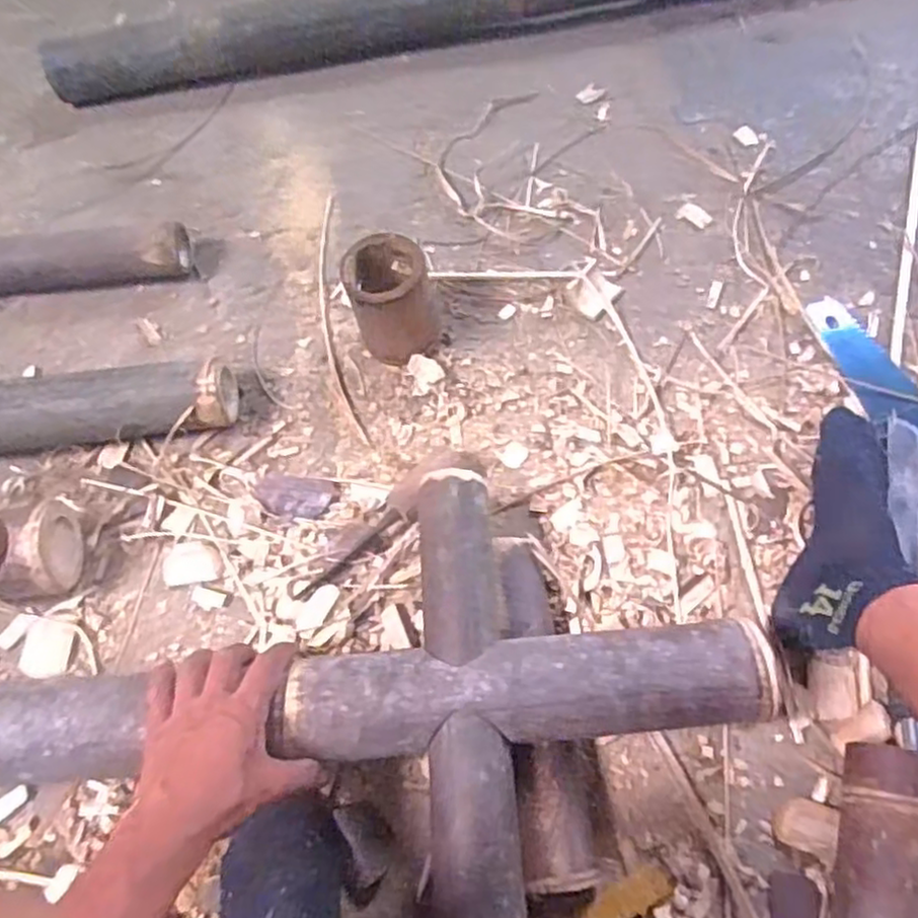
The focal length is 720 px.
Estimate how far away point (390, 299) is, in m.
0.72
